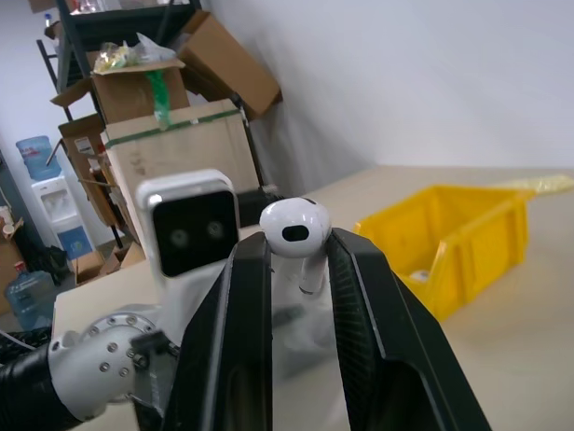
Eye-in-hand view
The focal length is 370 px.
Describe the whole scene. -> The view tilts across a pale table in a white-walled room, with dark gripper jaws reaching in from the bottom around a shiny white earbud. A yellow plastic bin sits on the right, and part of a white and black robot arm is on the left. Cardboard boxes, a dark shelf and a water dispenser fill the background on the left.
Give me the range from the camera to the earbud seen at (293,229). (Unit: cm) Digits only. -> 9.7
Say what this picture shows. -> A black two-fingered gripper holds a small white earbud above a table, with a yellow bin and a cluttered storage area behind it.
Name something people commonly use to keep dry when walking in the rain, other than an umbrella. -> A raincoat
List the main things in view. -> Gripper, earbud, yellow bin, robot arm, cardboard boxes, shelf, water dispenser
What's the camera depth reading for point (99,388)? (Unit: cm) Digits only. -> 20.5
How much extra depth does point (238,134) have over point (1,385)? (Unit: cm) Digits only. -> 82.8
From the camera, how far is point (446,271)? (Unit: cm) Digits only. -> 30.8
